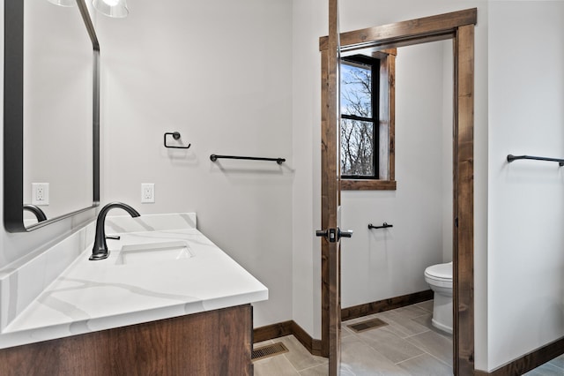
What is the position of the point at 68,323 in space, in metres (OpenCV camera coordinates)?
(-0.44, 0.28, 0.60)

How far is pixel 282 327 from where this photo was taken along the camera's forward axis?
223cm

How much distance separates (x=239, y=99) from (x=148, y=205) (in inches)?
38.0

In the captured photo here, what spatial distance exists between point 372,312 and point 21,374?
8.30 feet

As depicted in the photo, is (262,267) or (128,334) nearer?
(128,334)

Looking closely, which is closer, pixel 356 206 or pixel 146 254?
pixel 146 254

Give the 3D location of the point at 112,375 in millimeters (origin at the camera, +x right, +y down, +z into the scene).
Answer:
(-377, 416, 641)

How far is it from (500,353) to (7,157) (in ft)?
7.66

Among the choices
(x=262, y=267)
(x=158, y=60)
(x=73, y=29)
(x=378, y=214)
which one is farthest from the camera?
(x=378, y=214)

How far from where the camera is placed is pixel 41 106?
857 mm

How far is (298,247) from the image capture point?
7.33ft

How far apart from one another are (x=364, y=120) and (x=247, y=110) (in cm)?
119

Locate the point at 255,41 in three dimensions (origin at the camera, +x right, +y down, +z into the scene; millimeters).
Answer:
(-201, -1099, 2160)

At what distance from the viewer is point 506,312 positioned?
166 cm

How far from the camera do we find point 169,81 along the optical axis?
74.0 inches

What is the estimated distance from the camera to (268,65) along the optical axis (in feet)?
7.24

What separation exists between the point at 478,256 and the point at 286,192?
4.25ft

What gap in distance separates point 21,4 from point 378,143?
8.52 feet

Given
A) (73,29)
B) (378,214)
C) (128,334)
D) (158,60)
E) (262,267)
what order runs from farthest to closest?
(378,214) > (262,267) > (158,60) > (73,29) > (128,334)

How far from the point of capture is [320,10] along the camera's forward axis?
6.55 feet

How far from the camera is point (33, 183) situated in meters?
0.78

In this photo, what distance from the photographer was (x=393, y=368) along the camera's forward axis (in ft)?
5.98

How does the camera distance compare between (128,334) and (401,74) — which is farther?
(401,74)
